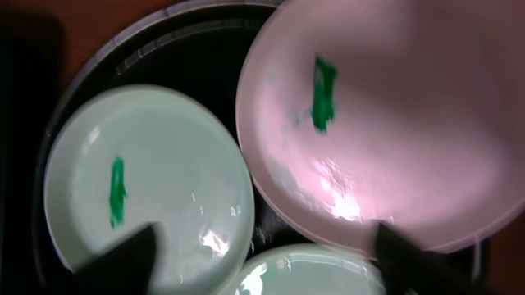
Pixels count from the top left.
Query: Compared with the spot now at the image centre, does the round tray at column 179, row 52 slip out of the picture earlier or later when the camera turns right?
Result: Earlier.
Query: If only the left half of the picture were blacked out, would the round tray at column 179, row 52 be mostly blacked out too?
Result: Yes.
